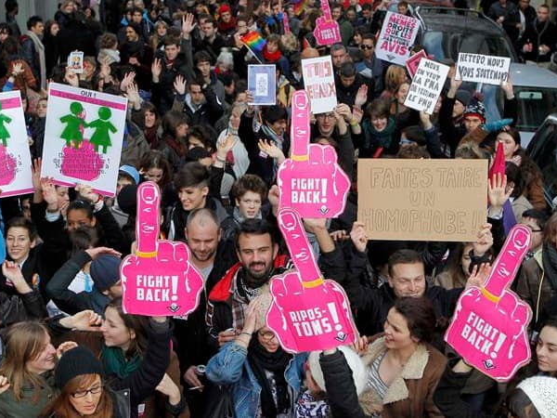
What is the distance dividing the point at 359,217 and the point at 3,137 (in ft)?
8.96

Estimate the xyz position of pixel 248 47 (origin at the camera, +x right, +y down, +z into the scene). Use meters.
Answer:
(-0.42, -2.25, 15.60)

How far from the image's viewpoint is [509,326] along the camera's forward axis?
465 centimetres

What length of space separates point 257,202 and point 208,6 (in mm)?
16581

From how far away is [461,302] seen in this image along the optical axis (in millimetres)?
4809

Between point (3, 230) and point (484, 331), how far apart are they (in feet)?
13.9

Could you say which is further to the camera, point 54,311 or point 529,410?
point 54,311

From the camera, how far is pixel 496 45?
15.9 meters

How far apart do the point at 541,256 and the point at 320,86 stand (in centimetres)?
405

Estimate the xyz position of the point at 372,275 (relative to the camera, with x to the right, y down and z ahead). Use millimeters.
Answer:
(577, 406, 6841)

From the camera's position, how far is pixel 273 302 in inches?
188

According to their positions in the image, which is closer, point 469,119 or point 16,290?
point 16,290

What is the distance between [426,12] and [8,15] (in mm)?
7276

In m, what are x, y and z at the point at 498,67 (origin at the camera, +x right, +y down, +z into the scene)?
(2.07, -1.33, 10.51)

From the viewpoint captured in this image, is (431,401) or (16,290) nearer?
(431,401)

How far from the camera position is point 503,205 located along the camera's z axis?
7.24 metres

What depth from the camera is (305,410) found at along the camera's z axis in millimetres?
5015

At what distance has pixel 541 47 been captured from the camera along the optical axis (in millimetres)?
20195

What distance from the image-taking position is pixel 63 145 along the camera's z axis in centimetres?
800

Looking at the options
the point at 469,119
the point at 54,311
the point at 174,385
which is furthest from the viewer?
the point at 469,119

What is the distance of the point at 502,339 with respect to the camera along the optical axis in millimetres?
4640

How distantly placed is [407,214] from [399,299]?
53.9 inches

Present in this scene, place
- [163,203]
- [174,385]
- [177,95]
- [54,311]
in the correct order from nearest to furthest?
[174,385] → [54,311] → [163,203] → [177,95]
